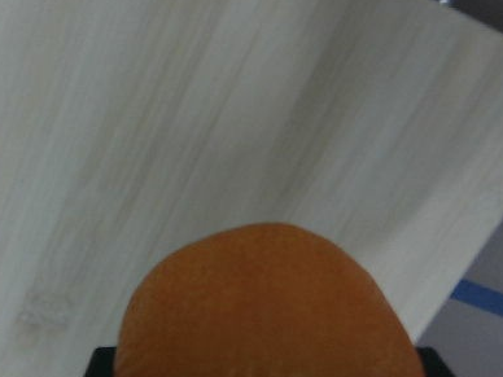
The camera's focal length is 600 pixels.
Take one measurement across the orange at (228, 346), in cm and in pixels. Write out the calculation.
Real span ≈ 6.6 cm
Edges: (117, 346), (414, 346)
Span in pixels = 414 - 117 = 297 px
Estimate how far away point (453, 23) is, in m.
0.195
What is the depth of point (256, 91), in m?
0.199
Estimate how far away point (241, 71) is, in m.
0.196
